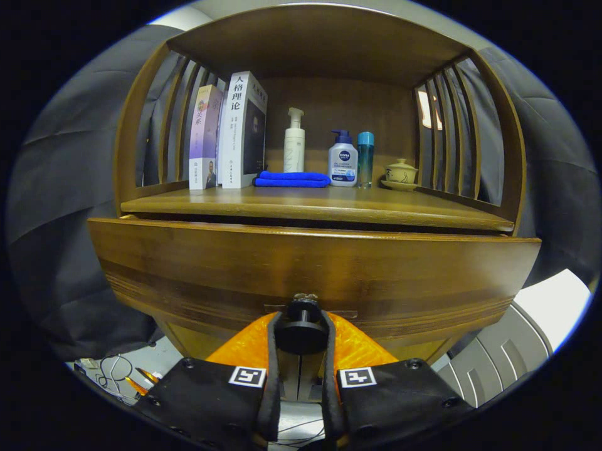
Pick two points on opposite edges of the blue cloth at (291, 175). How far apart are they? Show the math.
Actual size ≈ 12.5 cm
Edges: (259, 175), (328, 177)
Apparent size = √((328 − 259)² + (177 − 175)²) = 69 px
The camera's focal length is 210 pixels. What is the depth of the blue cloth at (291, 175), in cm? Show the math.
Distance from the camera = focal length × actual size ÷ apparent size = 210 × 12.5 ÷ 69 = 38.0 cm
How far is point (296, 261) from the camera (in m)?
0.136
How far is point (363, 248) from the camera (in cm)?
12.9
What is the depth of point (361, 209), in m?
0.179
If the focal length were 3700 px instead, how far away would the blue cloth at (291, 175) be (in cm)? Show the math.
Distance from the camera = focal length × actual size ÷ apparent size = 3700 × 12.5 ÷ 69 = 670.3 cm
